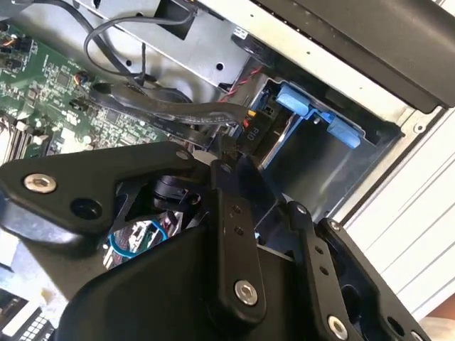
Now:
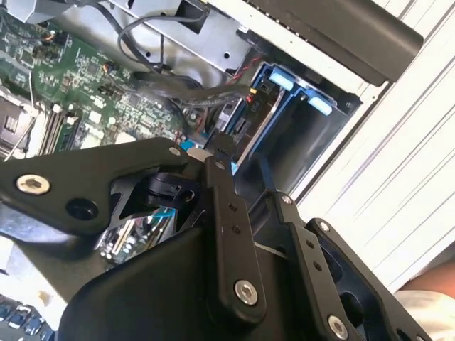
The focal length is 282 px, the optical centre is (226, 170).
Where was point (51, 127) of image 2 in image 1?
[17, 146]
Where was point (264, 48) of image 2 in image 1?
[269, 59]
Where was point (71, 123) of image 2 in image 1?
[39, 143]
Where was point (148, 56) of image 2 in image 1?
[128, 65]
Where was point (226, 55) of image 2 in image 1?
[219, 66]
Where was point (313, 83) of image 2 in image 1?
[336, 107]
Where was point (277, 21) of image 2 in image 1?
[286, 22]
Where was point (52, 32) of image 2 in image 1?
[14, 36]
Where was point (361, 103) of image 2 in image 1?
[402, 135]
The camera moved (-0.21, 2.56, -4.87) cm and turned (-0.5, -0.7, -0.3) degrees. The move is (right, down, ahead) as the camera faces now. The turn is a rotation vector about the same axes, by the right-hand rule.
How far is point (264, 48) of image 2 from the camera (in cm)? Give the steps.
Match in image 1: (269, 59)
Lens distortion: small
Corrected for the turn = (269, 59) rotated by (0.5, 0.7, 0.3) degrees = (273, 56)
Disparity in x = 273 − 264 = 9 px, too small to triangulate
Estimated depth ≈ 19.3 cm
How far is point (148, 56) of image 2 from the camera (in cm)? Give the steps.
Match in image 1: (128, 65)
Lens distortion: small
Corrected for the turn = (128, 65) rotated by (0.5, 0.7, 0.3) degrees = (132, 62)
Disparity in x = 132 − 148 = -16 px
Pixels from centre = 132 − 226 = -94 px
Depth = (focal length × move right − pixels from centre × move ahead) ÷ disparity = (282 × (-0.21) − (-94) × (-4.87)) ÷ (-16) = (-59.22 − 457.78) ÷ (-16) = -517 ÷ (-16) = 32.3 cm
